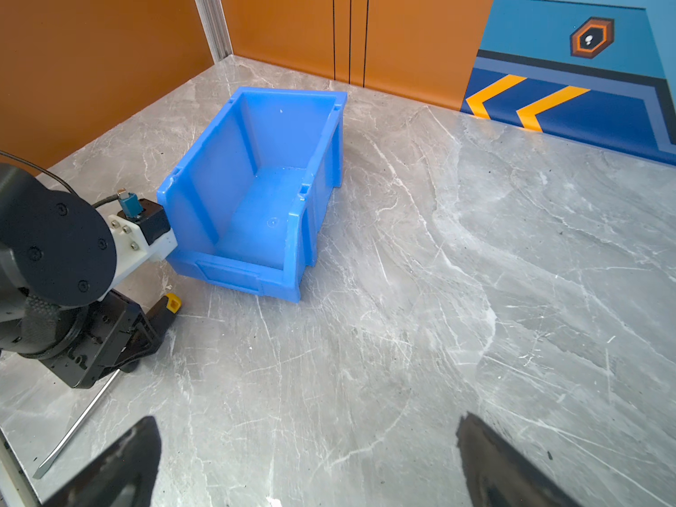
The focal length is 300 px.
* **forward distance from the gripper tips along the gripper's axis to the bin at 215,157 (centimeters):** 32.2
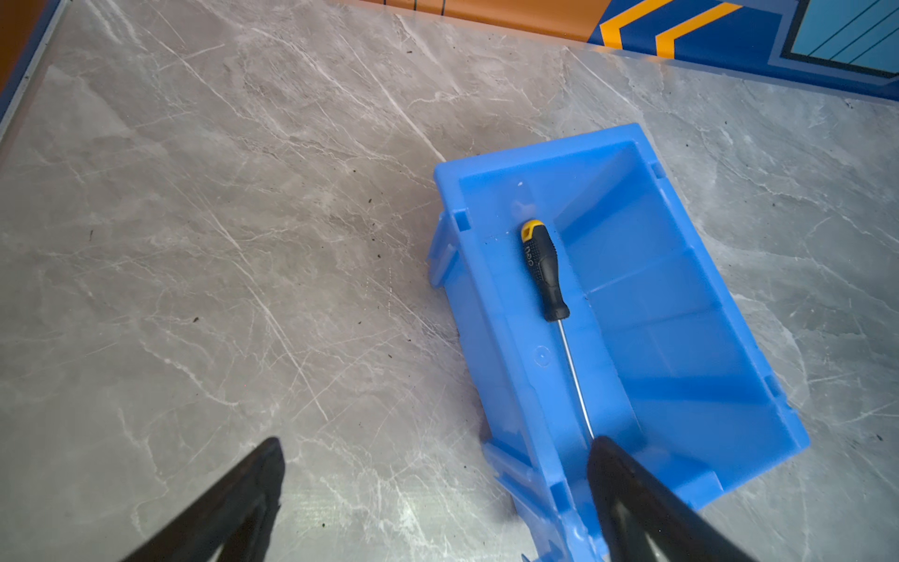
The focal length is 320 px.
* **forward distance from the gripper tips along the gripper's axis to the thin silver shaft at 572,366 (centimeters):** 14.8
